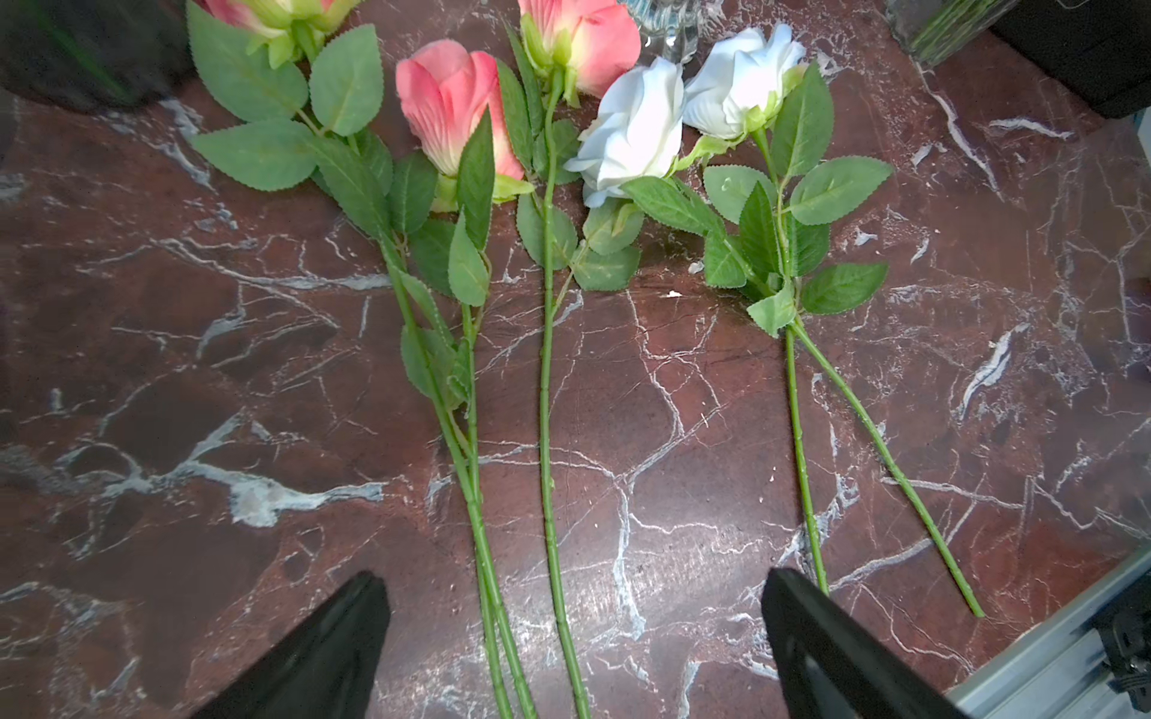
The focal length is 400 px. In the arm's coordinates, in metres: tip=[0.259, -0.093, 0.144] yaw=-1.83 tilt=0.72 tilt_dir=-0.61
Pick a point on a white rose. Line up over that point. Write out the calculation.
White rose: at (629, 148)
Spot straight below the gripper: (505, 505)
Gap right in the picture ~ 0.052 m
Gap up in the picture ~ 0.171 m
Picture right, in the arm's axes = (cos(yaw), sin(yaw)) = (cos(-1.83), sin(-1.83)) = (-0.256, -0.967)
Picture up, in the arm's axes = (-sin(yaw), cos(yaw)) = (0.967, -0.256)
Move = gap right * picture right + gap up * picture up = 0.052 * (-0.256, -0.967) + 0.171 * (0.967, -0.256) = (0.152, -0.094) m
New position = tip + move = (0.259, -0.093) + (0.152, -0.094) = (0.411, -0.187) m
Length of the move = sqrt(0.152**2 + (-0.094)**2) = 0.179 m
Already lined up (within 0.02 m)? 0.179 >= 0.02, so no
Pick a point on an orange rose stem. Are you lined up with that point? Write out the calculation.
Orange rose stem: at (557, 76)
Spot straight below the gripper: (505, 505)
Gap right in the picture ~ 0.021 m
Gap up in the picture ~ 0.235 m
Picture right, in the arm's axes = (cos(yaw), sin(yaw)) = (cos(-1.83), sin(-1.83)) = (-0.256, -0.967)
Picture up, in the arm's axes = (-sin(yaw), cos(yaw)) = (0.967, -0.256)
Move = gap right * picture right + gap up * picture up = 0.021 * (-0.256, -0.967) + 0.235 * (0.967, -0.256) = (0.222, -0.080) m
New position = tip + move = (0.259, -0.093) + (0.222, -0.080) = (0.481, -0.173) m
Length of the move = sqrt(0.222**2 + (-0.080)**2) = 0.236 m
Lined up (within 0.02 m)? 0.236 >= 0.02, so no
